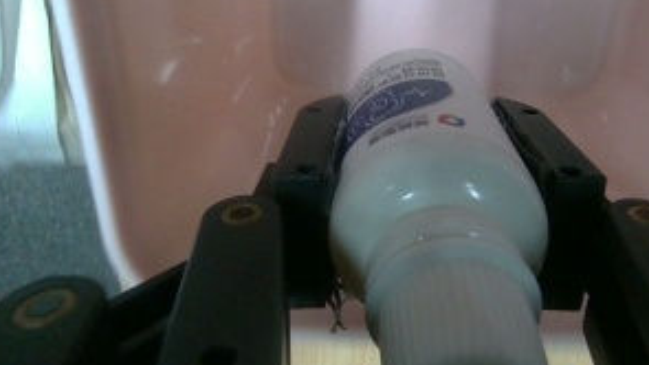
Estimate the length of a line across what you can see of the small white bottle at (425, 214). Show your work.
Actual span ≈ 3.2 cm
Edges: (332, 216), (544, 213)
Span in pixels = sqrt((544 - 332)^2 + (216 - 213)^2) = 212 px
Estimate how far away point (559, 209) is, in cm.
7.5
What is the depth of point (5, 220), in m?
1.034
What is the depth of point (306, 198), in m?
0.076
